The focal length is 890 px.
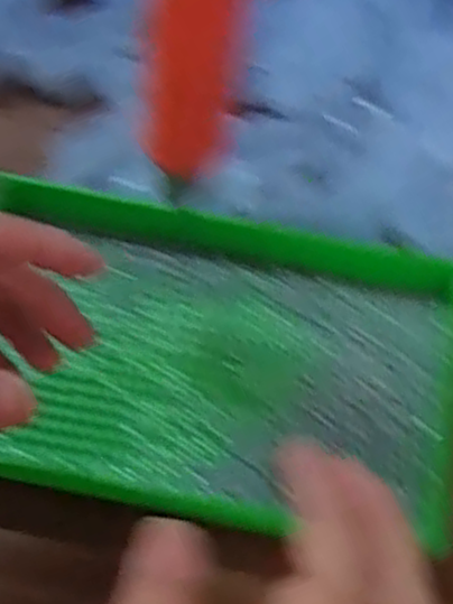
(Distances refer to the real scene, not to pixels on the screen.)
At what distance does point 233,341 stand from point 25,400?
0.181m

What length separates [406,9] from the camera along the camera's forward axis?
19.24 inches

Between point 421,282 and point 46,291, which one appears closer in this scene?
point 46,291

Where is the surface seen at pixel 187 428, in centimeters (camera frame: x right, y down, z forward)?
(-1.8, 6.1, 42.3)

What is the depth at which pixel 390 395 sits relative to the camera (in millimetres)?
430

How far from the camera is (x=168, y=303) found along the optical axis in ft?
1.479

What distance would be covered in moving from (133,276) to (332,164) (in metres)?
0.121

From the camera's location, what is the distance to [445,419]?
424mm

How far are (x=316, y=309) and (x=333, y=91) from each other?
124mm

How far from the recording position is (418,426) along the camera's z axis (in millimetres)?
424

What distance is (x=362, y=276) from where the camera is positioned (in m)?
0.451

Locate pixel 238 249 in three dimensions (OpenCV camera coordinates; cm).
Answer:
(0.6, -2.6, 45.7)

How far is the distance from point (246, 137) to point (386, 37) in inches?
3.66

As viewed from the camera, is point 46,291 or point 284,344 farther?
point 284,344

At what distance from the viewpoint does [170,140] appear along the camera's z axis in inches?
13.09

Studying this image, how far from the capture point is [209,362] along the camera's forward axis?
1.447ft

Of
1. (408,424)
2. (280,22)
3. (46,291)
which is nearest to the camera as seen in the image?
(46,291)

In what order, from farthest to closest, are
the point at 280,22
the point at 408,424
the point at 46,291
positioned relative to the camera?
the point at 280,22 → the point at 408,424 → the point at 46,291

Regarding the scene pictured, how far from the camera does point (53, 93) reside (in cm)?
51.8

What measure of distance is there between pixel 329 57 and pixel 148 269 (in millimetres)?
151

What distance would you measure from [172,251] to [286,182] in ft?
0.231

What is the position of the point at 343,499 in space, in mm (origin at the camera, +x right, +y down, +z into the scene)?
(32, 53, 233)
